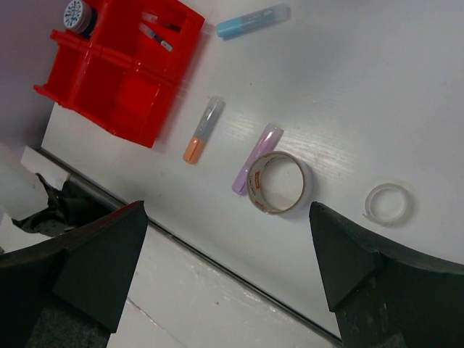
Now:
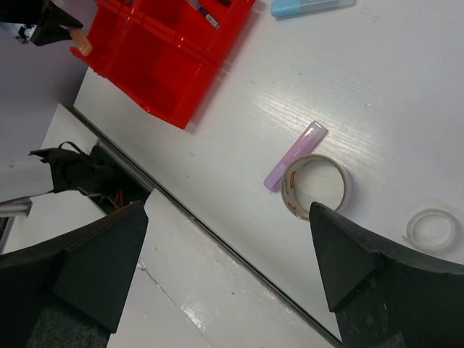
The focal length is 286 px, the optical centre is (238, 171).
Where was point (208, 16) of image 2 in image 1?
[163, 42]
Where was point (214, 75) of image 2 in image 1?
[174, 95]
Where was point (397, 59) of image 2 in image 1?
[332, 58]
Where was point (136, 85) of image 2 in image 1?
[101, 115]
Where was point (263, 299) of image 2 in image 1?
[247, 302]
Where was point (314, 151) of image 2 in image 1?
[273, 151]
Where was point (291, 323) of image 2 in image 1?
[276, 322]
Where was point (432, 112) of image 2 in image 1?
[369, 100]
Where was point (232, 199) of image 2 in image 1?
[204, 209]
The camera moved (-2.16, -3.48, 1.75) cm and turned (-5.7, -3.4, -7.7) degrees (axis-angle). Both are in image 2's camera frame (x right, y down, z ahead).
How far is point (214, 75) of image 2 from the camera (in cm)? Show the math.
Same point in image 1: (174, 95)
Lens distortion: small
Corrected for the turn = (174, 95) rotated by (5.7, 3.4, 7.7) degrees = (203, 58)
Disparity in y = 58 - 75 = -17 px
Pixels from centre = 58 - 171 = -113 px
Depth = (focal length * move down - pixels from centre * move ahead) / disparity = (286 * (-3.48) - (-113) * 1.75) / (-17) = (-995.28 - (-197.75)) / (-17) = -797.53 / (-17) = 46.9 cm
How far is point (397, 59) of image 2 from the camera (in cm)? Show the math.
Same point in image 1: (332, 58)
Lens distortion: small
Corrected for the turn = (332, 58) rotated by (5.7, 3.4, 7.7) degrees = (373, 37)
Disparity in x = 373 - 397 = -24 px
Pixels from centre = 373 - 238 = 135 px
Depth = (focal length * move right - pixels from centre * move ahead) / disparity = (286 * (-2.16) - 135 * 1.75) / (-24) = (-617.76 - 236.25) / (-24) = -854.01 / (-24) = 35.6 cm
